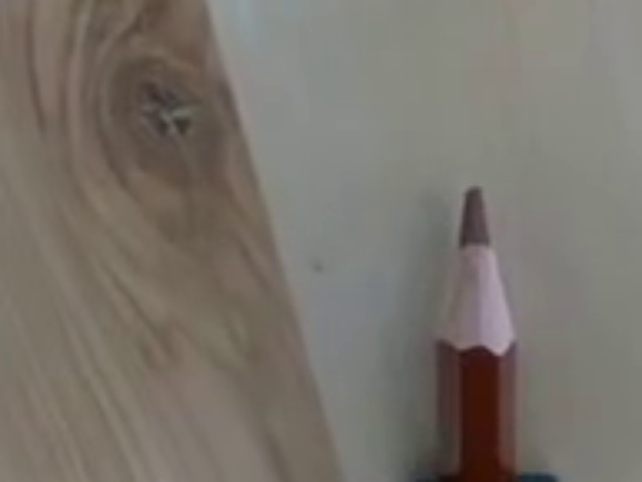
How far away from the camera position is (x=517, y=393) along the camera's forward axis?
103mm

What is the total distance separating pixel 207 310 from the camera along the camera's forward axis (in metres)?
0.104

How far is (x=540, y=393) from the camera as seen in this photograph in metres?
0.103

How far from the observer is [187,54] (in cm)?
10.0

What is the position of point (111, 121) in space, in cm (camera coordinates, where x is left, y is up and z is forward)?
(1.9, 1.1, 10.2)

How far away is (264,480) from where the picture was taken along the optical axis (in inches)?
4.20

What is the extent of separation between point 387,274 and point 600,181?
22 millimetres

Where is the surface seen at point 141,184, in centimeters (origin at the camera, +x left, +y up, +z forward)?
(1.7, 0.5, 10.3)

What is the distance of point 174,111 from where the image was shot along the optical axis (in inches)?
3.99

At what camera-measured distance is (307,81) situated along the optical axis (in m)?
0.100

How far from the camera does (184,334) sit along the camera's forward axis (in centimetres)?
10.5

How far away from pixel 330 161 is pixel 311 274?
0.011 meters

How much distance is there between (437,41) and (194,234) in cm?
2.9

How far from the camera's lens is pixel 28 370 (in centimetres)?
10.7

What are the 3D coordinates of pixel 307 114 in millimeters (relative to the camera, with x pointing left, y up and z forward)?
(1, 11, 100)
